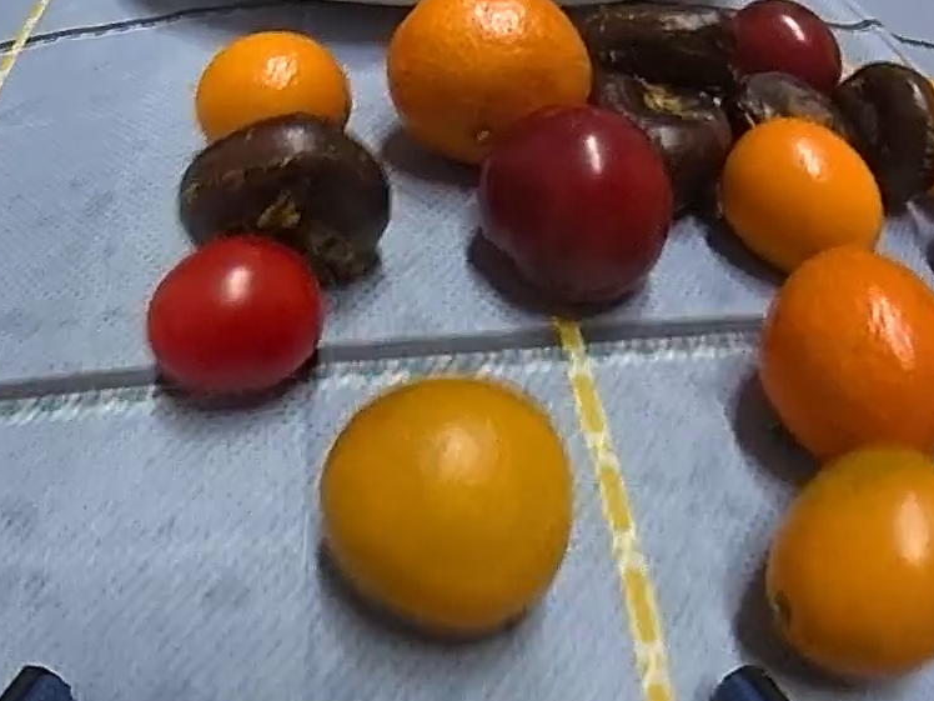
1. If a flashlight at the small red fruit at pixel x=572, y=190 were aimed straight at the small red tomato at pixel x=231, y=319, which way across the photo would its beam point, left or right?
Left.
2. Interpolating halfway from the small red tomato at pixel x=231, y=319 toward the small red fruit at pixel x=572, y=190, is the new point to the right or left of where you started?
Right.
